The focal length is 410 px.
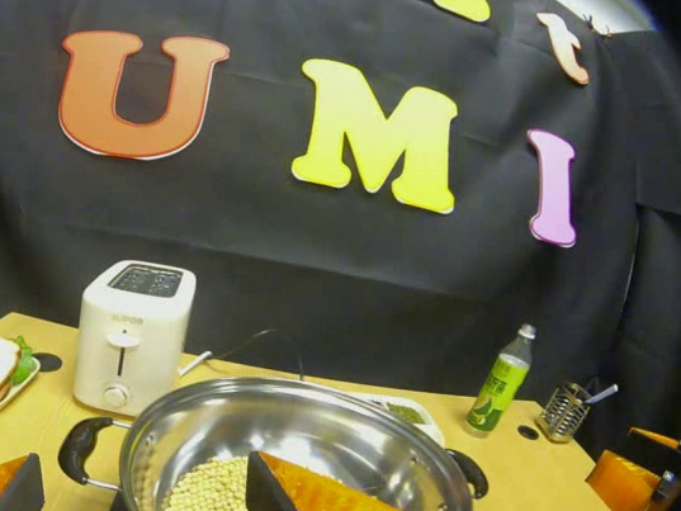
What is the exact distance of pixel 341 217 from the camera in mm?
792

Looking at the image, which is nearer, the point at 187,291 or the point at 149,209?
the point at 187,291

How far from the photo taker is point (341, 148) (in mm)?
782

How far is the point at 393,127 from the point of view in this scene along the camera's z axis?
799 millimetres

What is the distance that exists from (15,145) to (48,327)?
41.3 cm

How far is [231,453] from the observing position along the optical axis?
1.002 feet

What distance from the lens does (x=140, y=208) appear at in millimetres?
674

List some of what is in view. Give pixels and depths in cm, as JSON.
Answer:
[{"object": "pot", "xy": [294, 449], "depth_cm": 34.0}]

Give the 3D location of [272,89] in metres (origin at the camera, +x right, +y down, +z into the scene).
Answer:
(-0.102, -0.365, 0.730)

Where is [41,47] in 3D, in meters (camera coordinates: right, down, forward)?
(-0.512, -0.502, 0.542)

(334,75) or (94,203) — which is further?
(334,75)

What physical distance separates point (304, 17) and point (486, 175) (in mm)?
521

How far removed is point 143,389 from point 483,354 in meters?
0.728

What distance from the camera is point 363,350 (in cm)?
82.1

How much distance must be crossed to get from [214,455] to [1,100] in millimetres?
789

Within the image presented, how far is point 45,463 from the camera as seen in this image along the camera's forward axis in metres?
0.260

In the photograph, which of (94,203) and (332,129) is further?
(332,129)

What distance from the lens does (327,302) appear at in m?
0.790
